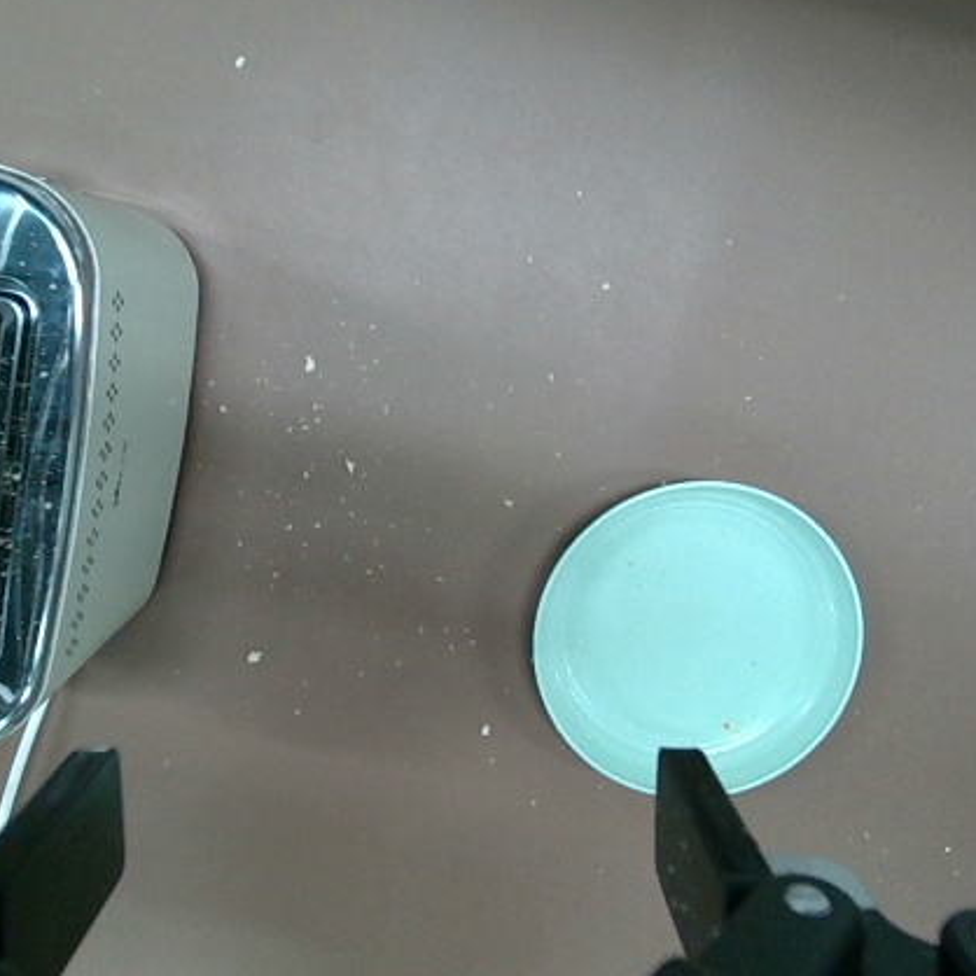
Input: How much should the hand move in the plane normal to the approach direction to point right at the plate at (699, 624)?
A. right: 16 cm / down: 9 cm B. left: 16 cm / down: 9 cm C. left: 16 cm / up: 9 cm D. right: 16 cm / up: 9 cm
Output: A
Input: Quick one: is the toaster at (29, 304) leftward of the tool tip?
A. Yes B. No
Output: A
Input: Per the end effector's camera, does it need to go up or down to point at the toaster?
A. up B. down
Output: A
